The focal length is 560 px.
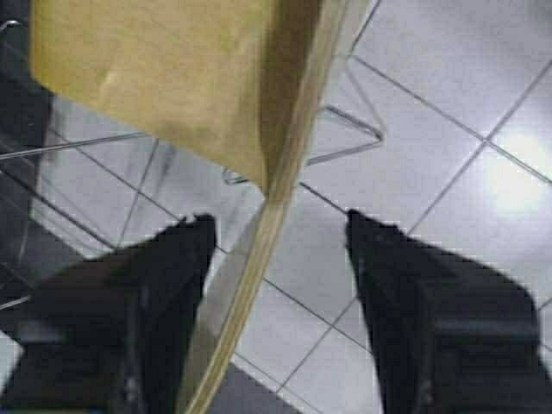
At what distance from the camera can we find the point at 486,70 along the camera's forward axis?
2.999 ft

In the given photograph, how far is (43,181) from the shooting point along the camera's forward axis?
141.2 cm

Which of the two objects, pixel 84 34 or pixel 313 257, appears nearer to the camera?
pixel 84 34

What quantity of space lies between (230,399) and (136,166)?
70.5 centimetres

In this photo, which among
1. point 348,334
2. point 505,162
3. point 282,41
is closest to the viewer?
point 282,41

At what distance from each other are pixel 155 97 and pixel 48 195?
2.929 ft

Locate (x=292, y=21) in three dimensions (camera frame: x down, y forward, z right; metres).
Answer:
(-0.186, 0.599, -0.009)

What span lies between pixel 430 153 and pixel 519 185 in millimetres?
162

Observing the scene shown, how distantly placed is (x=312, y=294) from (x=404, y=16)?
2.086ft

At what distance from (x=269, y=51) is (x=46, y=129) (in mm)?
909

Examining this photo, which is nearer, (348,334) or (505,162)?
(505,162)

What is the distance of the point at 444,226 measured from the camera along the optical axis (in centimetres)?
106.3

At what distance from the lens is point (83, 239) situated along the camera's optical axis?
4.794ft

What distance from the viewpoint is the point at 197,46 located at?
0.638 metres

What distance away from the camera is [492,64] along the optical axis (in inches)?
35.70

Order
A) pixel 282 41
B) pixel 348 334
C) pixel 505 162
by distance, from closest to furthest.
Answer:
pixel 282 41 → pixel 505 162 → pixel 348 334

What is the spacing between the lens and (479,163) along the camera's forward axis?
98.7cm

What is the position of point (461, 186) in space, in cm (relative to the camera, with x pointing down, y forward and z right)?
(-1.4, 101.8, 29.0)

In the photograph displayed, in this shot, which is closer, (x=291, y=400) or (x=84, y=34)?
(x=84, y=34)

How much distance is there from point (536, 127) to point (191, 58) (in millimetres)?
588

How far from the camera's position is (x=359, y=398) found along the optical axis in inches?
52.88

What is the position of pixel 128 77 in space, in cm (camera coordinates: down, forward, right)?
(-14.1, 67.2, -20.8)

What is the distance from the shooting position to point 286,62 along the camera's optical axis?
626 millimetres
